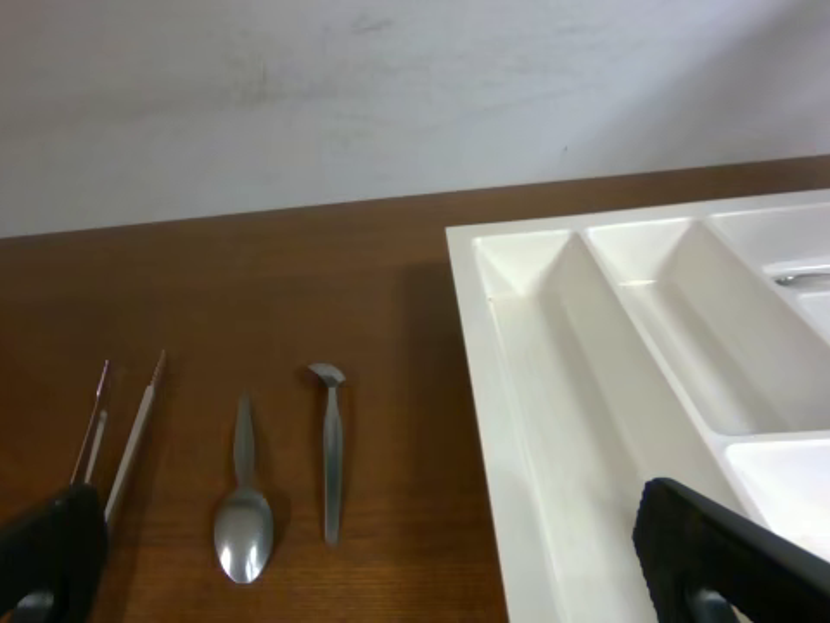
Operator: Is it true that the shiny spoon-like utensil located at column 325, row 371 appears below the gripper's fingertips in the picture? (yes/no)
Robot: no
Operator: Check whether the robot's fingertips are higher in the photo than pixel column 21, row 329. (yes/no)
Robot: no
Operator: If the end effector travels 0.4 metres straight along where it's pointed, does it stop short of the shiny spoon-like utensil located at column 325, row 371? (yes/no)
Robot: no
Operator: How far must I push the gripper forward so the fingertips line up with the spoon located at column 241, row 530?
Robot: 11.9 centimetres
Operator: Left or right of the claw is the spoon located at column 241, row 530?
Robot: left
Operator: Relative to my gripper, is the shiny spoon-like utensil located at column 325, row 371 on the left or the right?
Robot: left
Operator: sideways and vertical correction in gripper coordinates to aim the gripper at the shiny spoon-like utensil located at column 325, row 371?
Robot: left 3.3 centimetres, down 12.7 centimetres
